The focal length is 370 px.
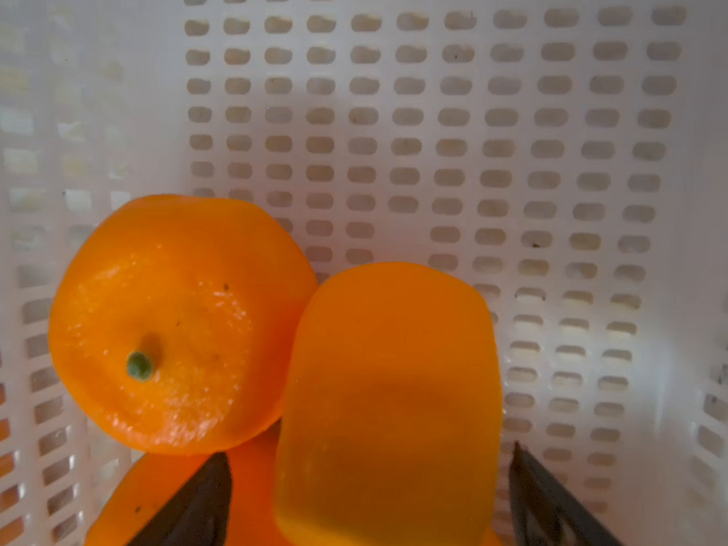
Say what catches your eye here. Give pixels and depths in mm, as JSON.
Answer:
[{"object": "orange", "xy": [392, 345], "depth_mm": 82}]

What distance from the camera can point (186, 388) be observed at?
0.097 meters

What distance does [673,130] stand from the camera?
0.395ft

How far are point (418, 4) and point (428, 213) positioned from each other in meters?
0.068

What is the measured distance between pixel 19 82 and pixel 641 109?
0.621ft

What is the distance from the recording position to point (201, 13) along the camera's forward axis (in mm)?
139

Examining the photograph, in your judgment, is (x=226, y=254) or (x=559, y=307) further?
(x=559, y=307)

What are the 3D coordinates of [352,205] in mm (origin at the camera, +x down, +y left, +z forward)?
(-24, 4, 140)

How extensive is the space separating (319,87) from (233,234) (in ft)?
0.228

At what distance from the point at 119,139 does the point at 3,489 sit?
0.371 ft

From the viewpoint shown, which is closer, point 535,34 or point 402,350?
point 402,350

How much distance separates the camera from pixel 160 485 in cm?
11.3

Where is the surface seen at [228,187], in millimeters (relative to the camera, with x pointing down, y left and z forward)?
(-32, 55, 148)

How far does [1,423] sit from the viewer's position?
110mm

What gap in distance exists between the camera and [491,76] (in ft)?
0.420

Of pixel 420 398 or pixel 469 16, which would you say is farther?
pixel 469 16

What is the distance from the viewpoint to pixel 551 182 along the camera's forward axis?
0.130 m

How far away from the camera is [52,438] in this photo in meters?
0.126
